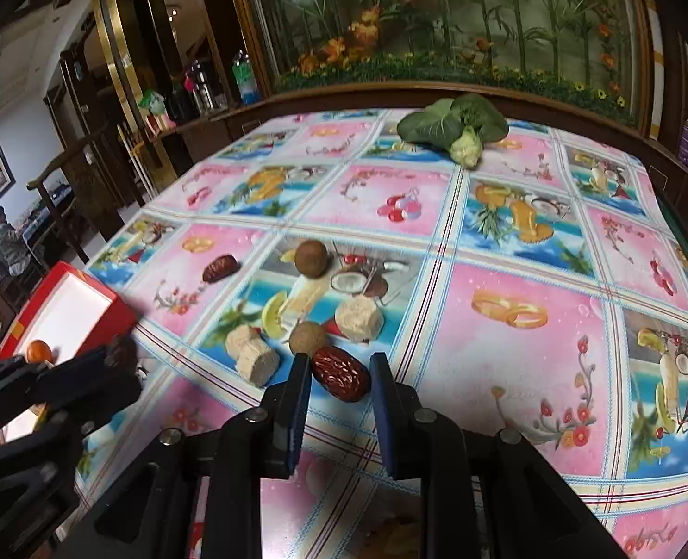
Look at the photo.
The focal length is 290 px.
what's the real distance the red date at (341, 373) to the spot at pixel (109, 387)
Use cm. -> Around 10.6 centimetres
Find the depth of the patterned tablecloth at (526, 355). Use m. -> Around 0.136 metres
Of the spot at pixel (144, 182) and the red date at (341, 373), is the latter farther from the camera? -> Nope
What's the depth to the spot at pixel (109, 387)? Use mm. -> Around 85 millimetres
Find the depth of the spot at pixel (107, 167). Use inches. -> Around 95.1 inches
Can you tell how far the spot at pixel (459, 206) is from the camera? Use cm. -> Around 24.3 centimetres
